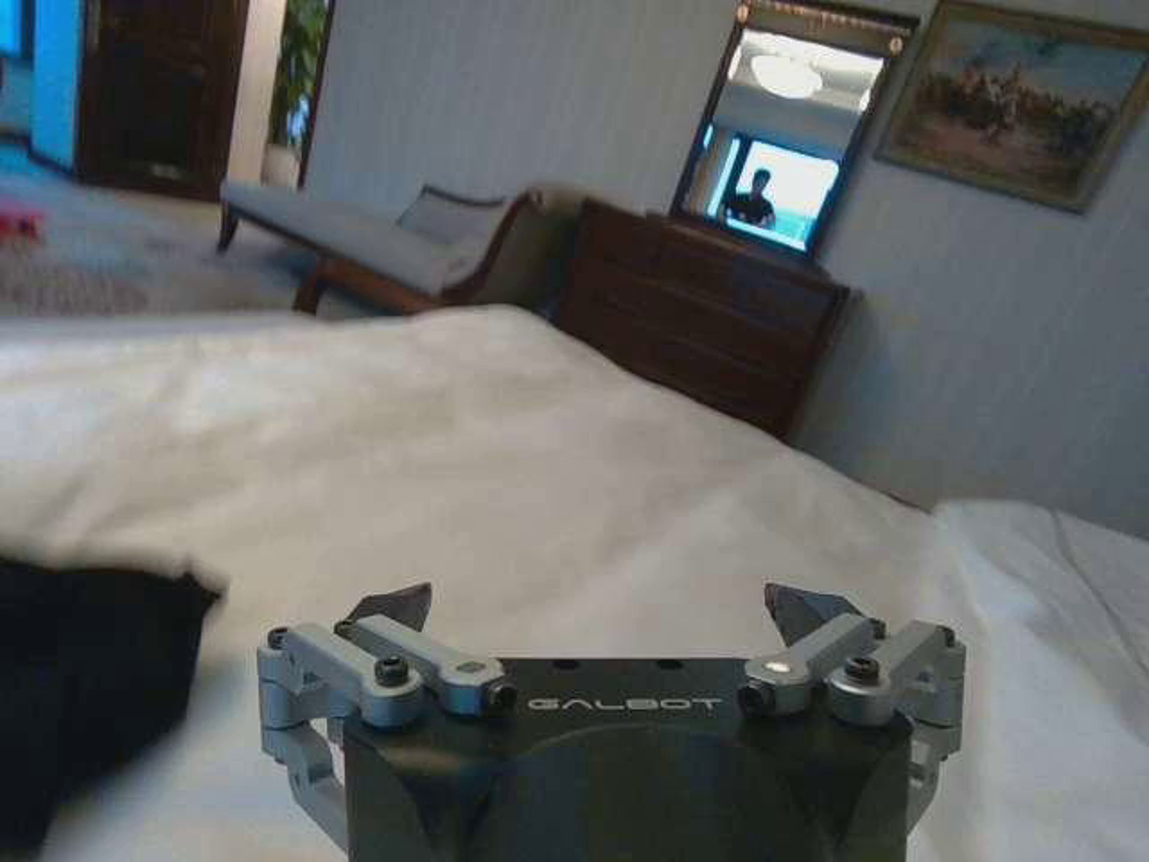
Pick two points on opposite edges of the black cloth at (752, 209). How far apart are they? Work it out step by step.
Real size ≈ 19.6 cm
Edge pixels: (727, 209), (772, 209)
Size in the image = 772 - 727 = 45 px
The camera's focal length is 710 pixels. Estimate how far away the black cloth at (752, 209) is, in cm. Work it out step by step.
Depth = focal length · real size / size in the image = 710 · 19.6 / 45 = 309.2 cm
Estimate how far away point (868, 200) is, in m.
2.935
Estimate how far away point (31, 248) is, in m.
2.893
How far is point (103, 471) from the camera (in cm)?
56.6
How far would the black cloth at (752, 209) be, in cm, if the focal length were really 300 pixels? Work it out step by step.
Depth = focal length · real size / size in the image = 300 · 19.6 / 45 = 130.7 cm
